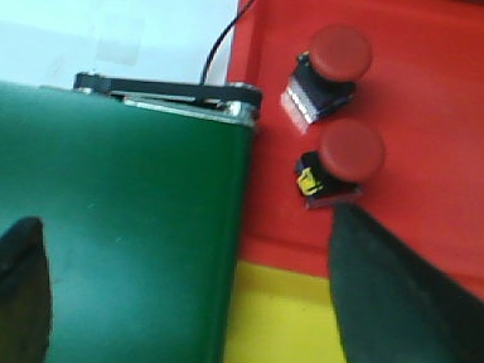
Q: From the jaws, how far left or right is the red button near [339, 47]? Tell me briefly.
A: Roughly 9.0 cm right.
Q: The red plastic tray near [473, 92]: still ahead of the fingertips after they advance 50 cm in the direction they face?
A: no
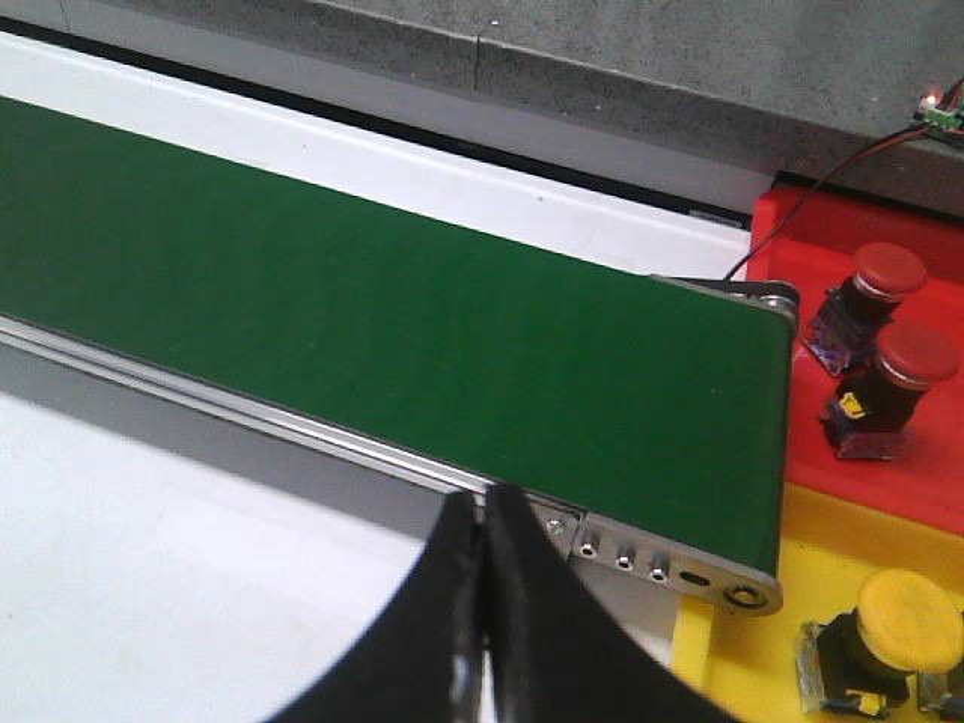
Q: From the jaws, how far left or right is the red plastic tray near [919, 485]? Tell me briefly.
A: Roughly 23.4 cm right.
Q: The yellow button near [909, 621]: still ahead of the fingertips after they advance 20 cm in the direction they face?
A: no
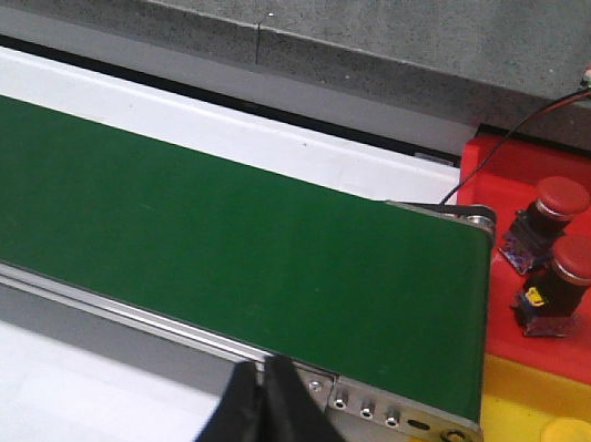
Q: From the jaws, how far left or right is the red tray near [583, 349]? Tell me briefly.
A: Roughly 23.2 cm right.
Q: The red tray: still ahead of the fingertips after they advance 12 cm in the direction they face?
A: yes
